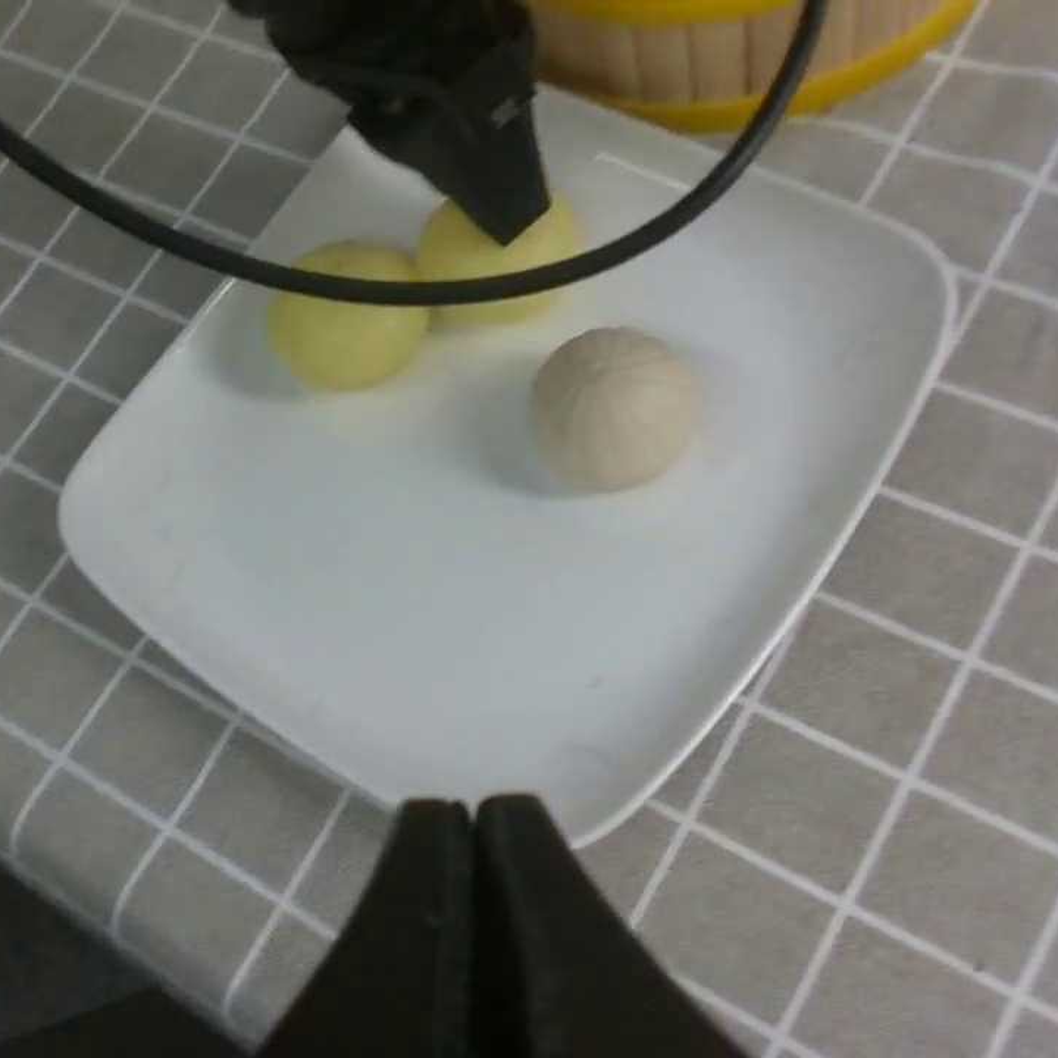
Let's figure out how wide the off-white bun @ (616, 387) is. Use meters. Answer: roughly 0.053 meters
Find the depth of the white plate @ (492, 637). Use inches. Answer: It's about 17.0 inches away.
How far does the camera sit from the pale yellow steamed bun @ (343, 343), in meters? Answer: 0.450 meters.
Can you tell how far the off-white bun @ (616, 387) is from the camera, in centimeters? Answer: I'd say 40.9 centimeters.
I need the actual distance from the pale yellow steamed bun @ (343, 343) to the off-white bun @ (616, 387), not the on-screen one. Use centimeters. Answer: ~9.7 centimeters
